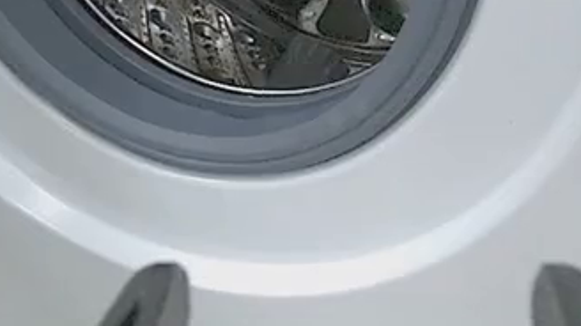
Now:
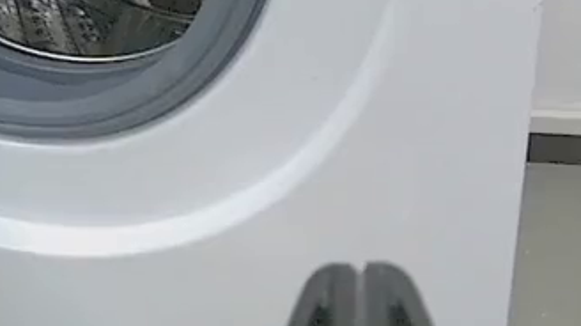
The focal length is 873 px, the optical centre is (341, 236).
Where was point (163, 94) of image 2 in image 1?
[350, 130]
